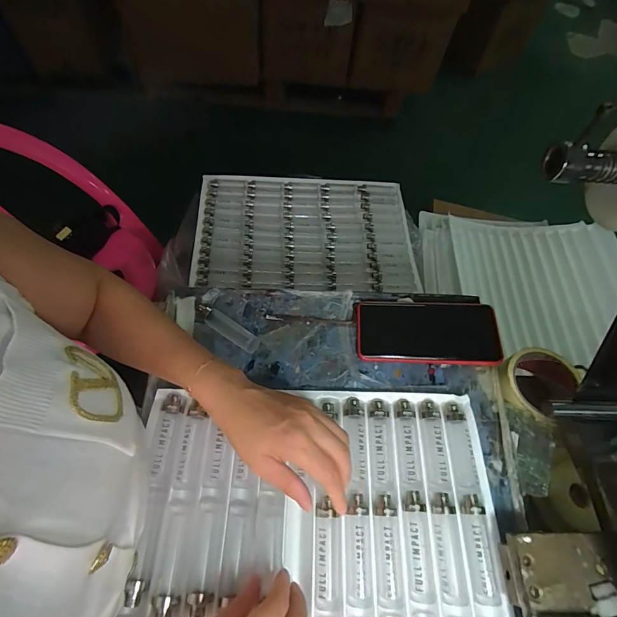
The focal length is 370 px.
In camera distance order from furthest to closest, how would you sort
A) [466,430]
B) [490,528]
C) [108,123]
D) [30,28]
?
[108,123], [30,28], [466,430], [490,528]

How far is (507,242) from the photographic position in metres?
0.879

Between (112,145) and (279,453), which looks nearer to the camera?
(279,453)

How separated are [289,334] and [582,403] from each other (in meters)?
0.288

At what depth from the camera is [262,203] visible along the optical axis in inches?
33.59

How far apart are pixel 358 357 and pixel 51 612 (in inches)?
12.69

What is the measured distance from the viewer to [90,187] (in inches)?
36.09

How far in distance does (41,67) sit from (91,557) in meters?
2.133

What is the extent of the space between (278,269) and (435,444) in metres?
0.489

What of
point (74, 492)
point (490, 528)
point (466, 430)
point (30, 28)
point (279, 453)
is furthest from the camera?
point (30, 28)

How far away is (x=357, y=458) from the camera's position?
366 mm

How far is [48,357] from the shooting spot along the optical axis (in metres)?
0.230

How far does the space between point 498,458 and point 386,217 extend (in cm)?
60.0

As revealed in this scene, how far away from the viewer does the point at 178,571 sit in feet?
1.057

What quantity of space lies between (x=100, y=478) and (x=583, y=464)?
0.443m

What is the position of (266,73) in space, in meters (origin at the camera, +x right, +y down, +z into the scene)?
(-0.172, -0.971, 1.548)

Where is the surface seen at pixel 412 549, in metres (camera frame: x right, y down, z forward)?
(0.092, 0.213, 0.331)

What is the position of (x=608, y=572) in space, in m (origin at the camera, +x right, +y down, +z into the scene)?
(0.238, 0.209, 0.298)

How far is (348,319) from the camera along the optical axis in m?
0.458

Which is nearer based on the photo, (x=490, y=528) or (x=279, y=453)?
(x=279, y=453)

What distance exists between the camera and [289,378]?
1.394 ft

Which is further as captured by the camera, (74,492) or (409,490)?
(409,490)

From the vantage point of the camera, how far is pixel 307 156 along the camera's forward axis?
1.956 meters
